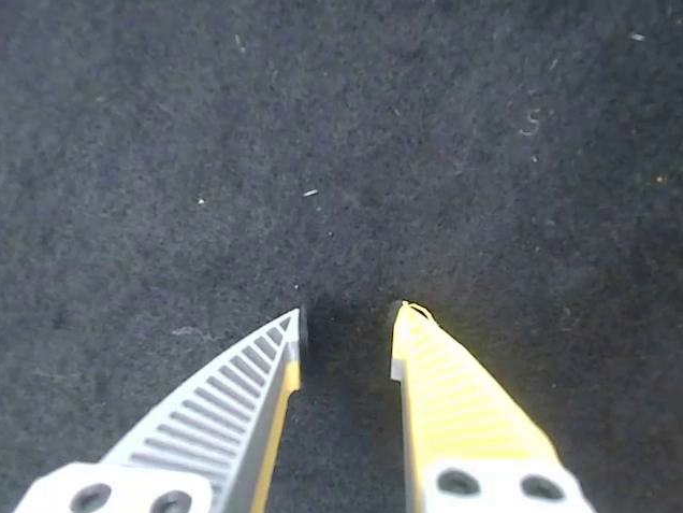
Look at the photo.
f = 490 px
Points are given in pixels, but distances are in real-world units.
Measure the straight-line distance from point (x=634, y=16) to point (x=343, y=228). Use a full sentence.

The straight-line distance between point (x=634, y=16) and point (x=343, y=228) is 80 mm.

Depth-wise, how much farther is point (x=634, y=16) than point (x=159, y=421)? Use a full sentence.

How much farther point (x=634, y=16) is than point (x=159, y=421) from the camera: 21 mm.

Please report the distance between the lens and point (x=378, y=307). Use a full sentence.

From the viewpoint of this photo, point (x=378, y=307) is 124 mm away.

